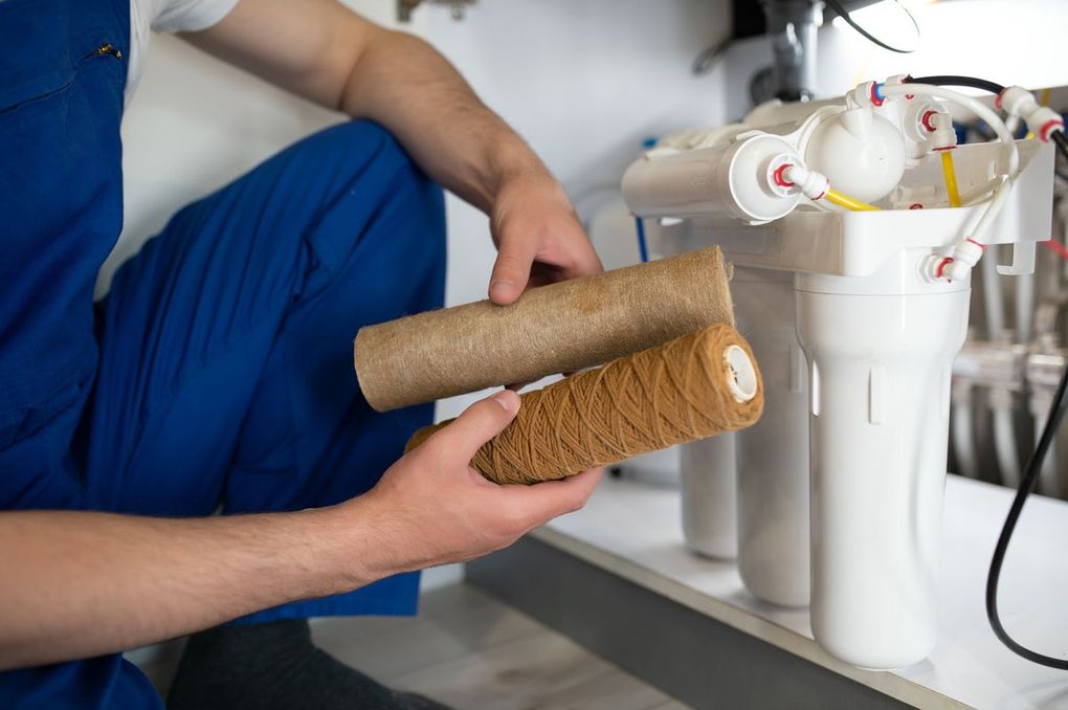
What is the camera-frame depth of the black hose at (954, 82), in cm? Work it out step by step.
Edges: (907, 76), (1005, 89)
Actual size across the view: about 7.5 cm
Size in pixels = sqrt((1005 - 907)^2 + (89 - 76)^2) = 99 px
Focal length: about 960 px
Depth = focal length * actual size / size in pixels = 960 * 7.5 / 99 = 72.7 cm
